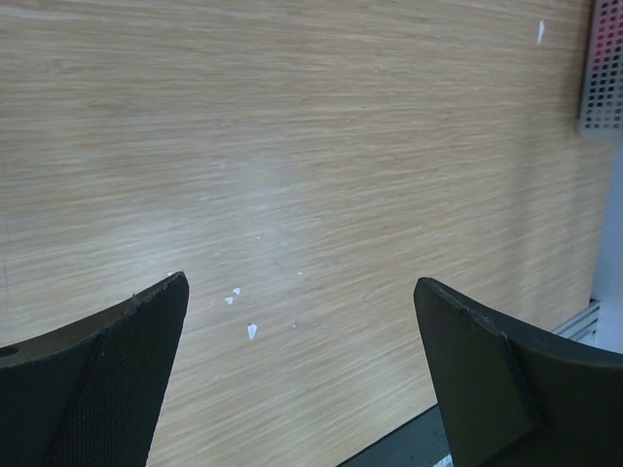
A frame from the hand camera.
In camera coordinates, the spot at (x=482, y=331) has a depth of 0.09 meters.
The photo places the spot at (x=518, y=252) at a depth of 0.60 meters.
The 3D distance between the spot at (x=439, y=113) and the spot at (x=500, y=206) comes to 0.19 meters.
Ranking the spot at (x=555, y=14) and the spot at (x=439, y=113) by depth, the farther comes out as the spot at (x=555, y=14).
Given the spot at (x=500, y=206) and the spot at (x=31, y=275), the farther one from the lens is the spot at (x=500, y=206).
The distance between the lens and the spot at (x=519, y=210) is 0.57 meters.
